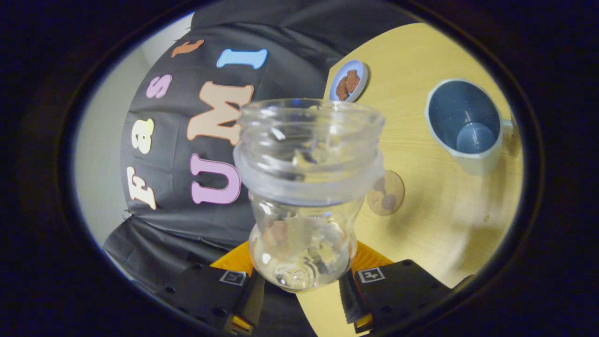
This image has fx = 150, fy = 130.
Q1. Compute the depth difference, the point at x=235, y=126 minus the point at x=412, y=98. Report lengths in centimeters. Number only.
A1. 46.9

Q2. For this image, determine the depth of the point at x=399, y=175. Report lengths in centimeters. Number only.
A2. 22.4

Q3. how far away is the point at x=363, y=228 from the camera in this shot
Report lengths in centimeters. Number only.
A3. 27.9

